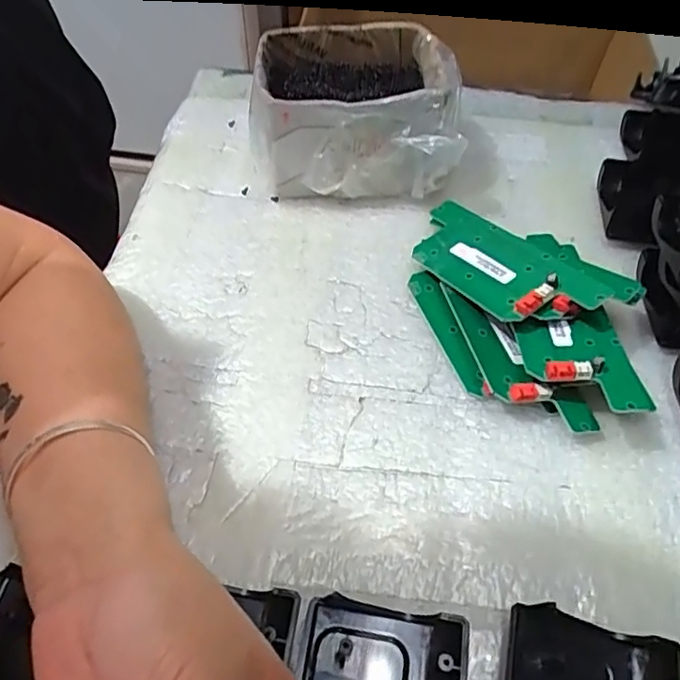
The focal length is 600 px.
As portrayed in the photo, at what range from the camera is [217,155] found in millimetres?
454

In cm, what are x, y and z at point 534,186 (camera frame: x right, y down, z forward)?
(15.2, -12.0, 46.6)

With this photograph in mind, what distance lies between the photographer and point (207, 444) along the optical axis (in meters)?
0.317

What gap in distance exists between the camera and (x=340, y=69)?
43.1 cm

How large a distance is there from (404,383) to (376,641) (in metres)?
0.134

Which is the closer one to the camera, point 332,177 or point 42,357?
point 42,357

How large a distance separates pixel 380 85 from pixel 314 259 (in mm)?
151

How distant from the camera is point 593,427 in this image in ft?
1.050

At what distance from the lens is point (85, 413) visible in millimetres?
242

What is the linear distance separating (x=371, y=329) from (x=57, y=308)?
0.171 m

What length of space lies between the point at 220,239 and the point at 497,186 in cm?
22.2

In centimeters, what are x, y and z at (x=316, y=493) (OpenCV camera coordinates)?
(-1.2, 7.7, 30.2)

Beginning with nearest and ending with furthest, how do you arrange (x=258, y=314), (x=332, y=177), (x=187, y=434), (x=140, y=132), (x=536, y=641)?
(x=536, y=641), (x=187, y=434), (x=258, y=314), (x=332, y=177), (x=140, y=132)

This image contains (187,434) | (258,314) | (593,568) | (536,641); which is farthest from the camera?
(258,314)

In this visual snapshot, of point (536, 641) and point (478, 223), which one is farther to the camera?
point (478, 223)

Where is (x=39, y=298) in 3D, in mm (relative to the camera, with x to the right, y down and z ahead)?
(-144, -20, 288)

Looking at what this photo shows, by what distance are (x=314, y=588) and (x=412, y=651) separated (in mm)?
51

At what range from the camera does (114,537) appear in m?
0.200

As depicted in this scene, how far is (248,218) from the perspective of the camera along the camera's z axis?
0.415m

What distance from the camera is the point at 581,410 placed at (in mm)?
323

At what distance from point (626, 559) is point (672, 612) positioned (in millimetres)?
28

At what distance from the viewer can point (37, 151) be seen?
635 millimetres

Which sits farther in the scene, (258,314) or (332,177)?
(332,177)
